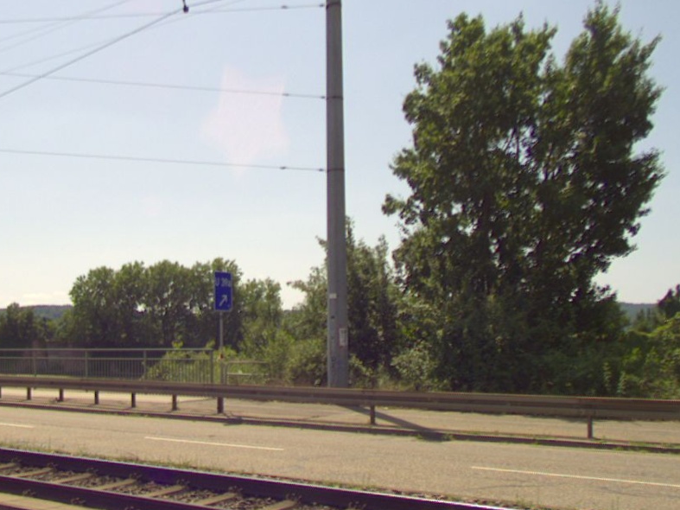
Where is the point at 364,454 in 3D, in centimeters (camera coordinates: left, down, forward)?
(-36, 302, 1368)

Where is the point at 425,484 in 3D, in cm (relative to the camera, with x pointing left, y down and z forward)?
(-97, 263, 1043)

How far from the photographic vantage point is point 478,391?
20.6 metres

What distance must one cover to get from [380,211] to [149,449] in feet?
55.2

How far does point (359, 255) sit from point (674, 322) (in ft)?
30.2

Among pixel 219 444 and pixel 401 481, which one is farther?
pixel 219 444

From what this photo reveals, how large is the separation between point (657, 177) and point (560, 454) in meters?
13.4

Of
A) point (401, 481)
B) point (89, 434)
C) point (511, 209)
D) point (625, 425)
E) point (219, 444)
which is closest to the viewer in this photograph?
point (401, 481)

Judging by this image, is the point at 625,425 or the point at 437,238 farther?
the point at 437,238

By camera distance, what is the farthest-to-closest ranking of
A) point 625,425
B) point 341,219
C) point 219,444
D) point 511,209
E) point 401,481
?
1. point 511,209
2. point 341,219
3. point 625,425
4. point 219,444
5. point 401,481

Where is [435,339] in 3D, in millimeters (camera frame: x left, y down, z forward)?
(-2577, 2328, 25293)

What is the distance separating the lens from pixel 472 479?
11.0 m

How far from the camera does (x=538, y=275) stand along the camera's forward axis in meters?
24.8

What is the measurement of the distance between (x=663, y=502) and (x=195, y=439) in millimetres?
8219

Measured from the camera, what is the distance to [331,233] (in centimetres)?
2282

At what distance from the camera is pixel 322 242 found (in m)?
25.6

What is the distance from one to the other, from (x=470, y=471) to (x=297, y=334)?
16.3m

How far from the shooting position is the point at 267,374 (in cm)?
2392

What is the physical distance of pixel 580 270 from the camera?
2530 centimetres

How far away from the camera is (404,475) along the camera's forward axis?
1106 centimetres

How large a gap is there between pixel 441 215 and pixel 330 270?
17.7 feet

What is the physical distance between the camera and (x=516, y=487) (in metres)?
10.3

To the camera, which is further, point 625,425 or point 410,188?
point 410,188
